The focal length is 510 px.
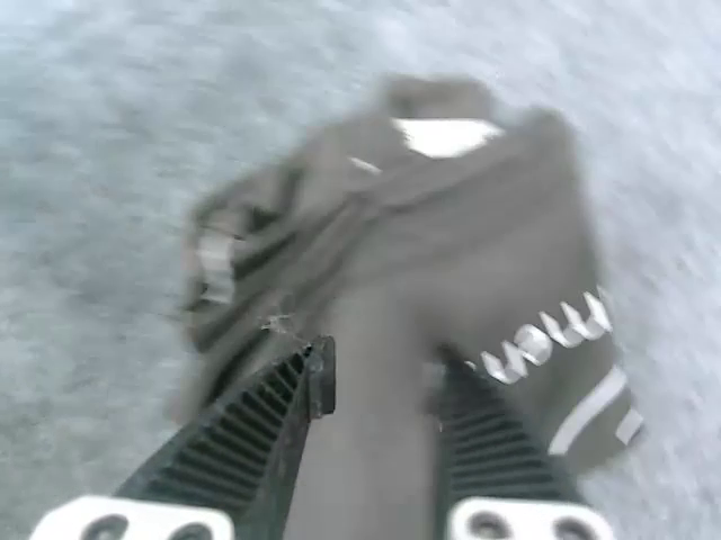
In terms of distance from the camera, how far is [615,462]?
228 mm

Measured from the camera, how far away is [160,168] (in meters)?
0.19

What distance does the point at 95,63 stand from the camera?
179 millimetres

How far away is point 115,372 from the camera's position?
0.20 meters

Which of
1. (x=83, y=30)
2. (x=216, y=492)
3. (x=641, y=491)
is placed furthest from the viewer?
(x=641, y=491)

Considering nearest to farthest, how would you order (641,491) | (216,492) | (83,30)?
(216,492) → (83,30) → (641,491)

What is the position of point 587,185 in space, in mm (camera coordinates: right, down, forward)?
(87, -35, 206)

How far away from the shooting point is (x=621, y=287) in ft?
0.70

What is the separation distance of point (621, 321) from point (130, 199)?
20.4 cm

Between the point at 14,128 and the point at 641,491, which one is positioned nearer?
the point at 14,128

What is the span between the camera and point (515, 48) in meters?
0.19

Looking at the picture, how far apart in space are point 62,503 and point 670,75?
0.980 feet

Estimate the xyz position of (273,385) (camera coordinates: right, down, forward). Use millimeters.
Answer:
(-21, 25, 110)

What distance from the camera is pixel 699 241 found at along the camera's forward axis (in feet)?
0.71

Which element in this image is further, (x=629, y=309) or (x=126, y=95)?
(x=629, y=309)

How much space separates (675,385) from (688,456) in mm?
36

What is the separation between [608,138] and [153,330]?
19.4 centimetres

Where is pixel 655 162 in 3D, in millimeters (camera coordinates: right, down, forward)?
(115, -44, 207)

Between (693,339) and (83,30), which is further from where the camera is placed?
(693,339)

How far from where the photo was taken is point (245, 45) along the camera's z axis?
7.20 inches

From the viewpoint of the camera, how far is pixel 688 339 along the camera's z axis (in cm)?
22.3

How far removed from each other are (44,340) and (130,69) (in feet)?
0.35

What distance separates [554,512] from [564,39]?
0.585 ft
